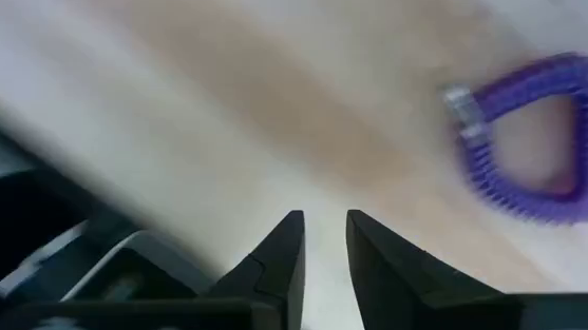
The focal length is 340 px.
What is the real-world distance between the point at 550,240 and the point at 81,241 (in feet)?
0.560

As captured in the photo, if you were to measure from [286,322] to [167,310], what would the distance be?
0.031 meters

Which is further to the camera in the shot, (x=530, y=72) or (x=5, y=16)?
(x=5, y=16)

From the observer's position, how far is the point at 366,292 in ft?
0.285

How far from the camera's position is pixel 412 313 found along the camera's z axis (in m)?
0.061

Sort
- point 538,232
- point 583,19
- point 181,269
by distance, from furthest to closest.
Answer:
point 181,269
point 538,232
point 583,19

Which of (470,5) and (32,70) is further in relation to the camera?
(32,70)

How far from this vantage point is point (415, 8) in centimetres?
9.4

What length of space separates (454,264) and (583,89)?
0.070m

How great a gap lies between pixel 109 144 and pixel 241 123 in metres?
0.057

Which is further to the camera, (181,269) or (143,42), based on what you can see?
(181,269)

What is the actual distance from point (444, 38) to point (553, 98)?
36 mm

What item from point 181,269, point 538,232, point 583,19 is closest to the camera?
point 583,19

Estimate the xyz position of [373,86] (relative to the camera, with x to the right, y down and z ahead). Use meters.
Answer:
(0.024, -0.024, 0.106)

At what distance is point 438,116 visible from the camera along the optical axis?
10.5 cm

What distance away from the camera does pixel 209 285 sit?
14.3 centimetres

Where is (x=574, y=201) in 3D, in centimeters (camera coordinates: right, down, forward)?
(8.7, 1.1, 10.4)

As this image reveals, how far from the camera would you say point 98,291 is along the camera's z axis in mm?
118

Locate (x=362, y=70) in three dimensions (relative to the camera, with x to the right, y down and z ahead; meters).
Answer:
(0.021, -0.029, 0.104)

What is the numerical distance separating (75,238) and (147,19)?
0.289 ft

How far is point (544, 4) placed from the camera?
0.088 m

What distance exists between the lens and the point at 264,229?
138 mm

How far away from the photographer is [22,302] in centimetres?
11.5
